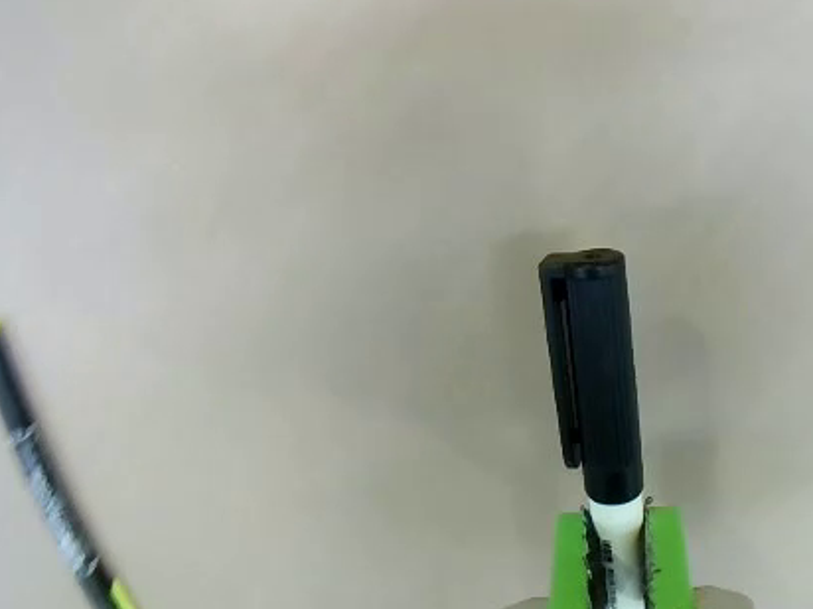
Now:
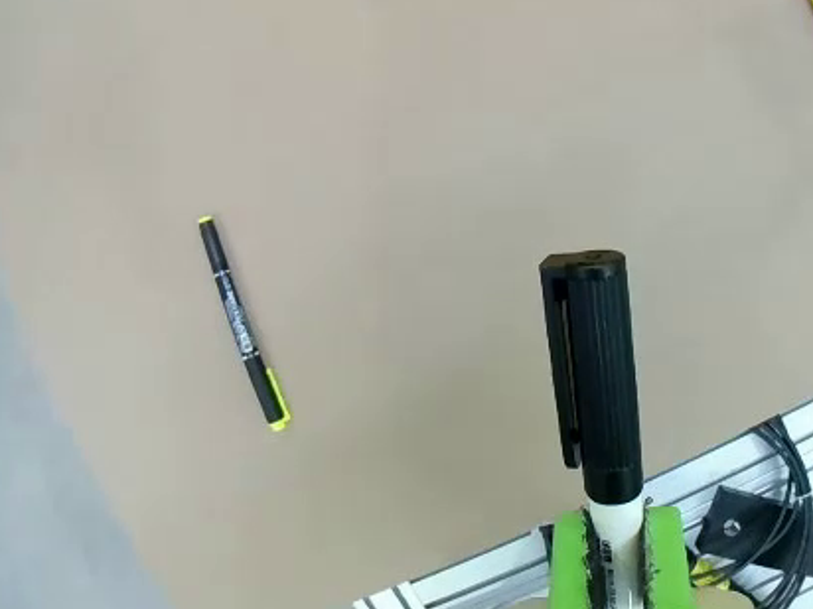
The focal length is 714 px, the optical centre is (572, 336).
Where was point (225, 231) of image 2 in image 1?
[22, 348]
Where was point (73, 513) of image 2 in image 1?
hidden
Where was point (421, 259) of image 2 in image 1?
[388, 503]
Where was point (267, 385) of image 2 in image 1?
out of view
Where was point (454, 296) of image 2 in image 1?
[449, 576]
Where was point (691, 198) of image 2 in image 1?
out of view
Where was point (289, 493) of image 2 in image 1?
out of view
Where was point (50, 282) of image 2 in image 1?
out of view
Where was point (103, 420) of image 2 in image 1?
out of view
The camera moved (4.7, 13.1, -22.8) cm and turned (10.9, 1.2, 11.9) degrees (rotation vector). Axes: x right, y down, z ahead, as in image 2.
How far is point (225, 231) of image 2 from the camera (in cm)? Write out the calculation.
In image 1: (22, 348)
Lens distortion: too large to triangulate
Estimated depth: about 38.3 cm
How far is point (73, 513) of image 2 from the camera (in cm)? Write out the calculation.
In image 1: hidden, so can't triangulate
Estimated depth: about 121.7 cm
